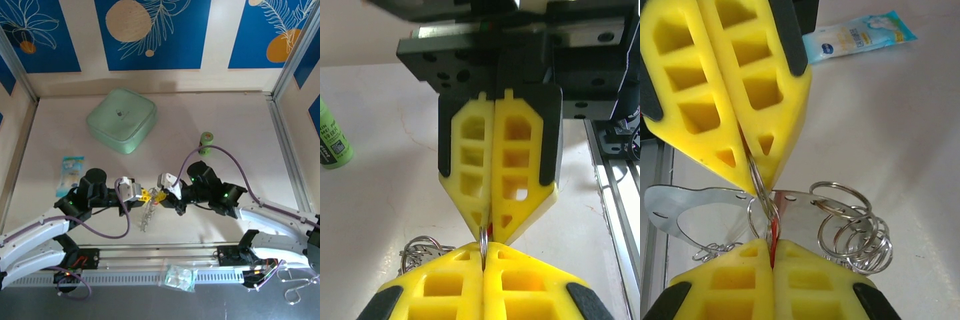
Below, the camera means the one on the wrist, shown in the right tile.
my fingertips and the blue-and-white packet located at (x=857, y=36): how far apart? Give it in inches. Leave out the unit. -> 15.5
